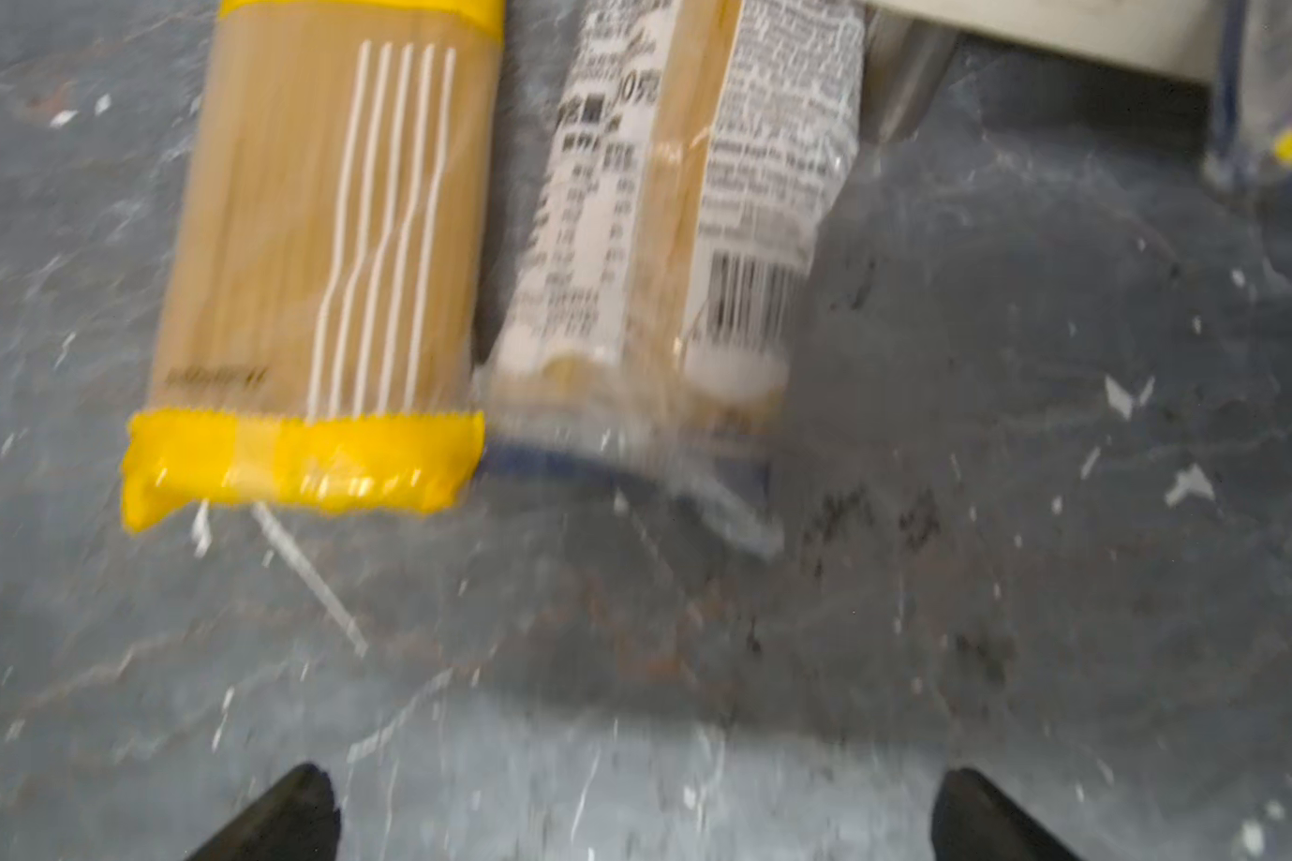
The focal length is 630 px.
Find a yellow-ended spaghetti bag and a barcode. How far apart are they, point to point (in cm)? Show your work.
Yellow-ended spaghetti bag: pixel (312, 362), depth ≈ 14.9 cm
Barcode: pixel (749, 284), depth ≈ 14.0 cm
Difference across the image ≈ 10.3 cm
Depth difference = 14.9 - 14.0 = 0.9 cm
Straight-line distance = √(difference across the image² + depth difference²) = √(10.3² + 0.9²) = 10.3 cm
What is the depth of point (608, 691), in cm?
15.7
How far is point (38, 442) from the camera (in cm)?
18.7
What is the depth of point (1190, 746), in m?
0.142
